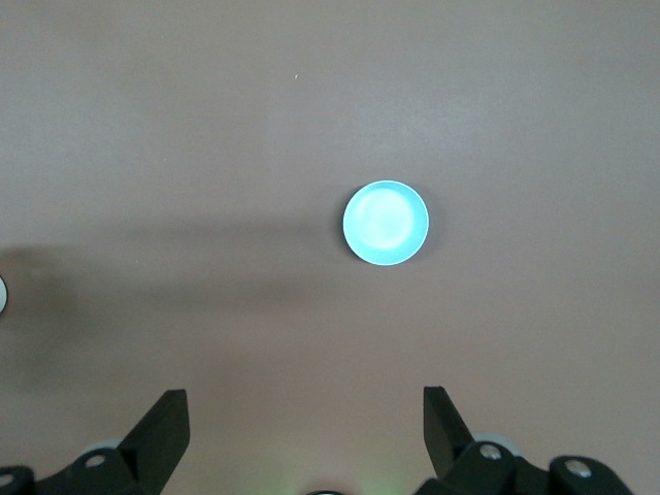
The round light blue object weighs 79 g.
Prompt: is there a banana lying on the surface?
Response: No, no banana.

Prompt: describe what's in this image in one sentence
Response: A round, light blue dish-like object sits on a plain grey-beige surface, with two black gripper fingers at the bottom and parts of other objects cut off at the edges.

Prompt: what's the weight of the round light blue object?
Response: It weighs 79 g.

Prompt: What's the distance from my viewpoint to the blue bowl located at <386, 223>?
Response: 59.7 cm

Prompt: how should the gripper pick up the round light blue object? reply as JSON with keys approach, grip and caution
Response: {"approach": "come down from above, centred on the object", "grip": "close the two fingers gently on opposite sides of the rim", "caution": "material is unclear, so start with low force and keep it level"}

Prompt: The blue bowl located at <386, 223> is how far from point <50, 205>?
Response: 52.0 cm

Prompt: From where this photo was taken, how far away is point <350, 438>?
Response: 67.8 cm

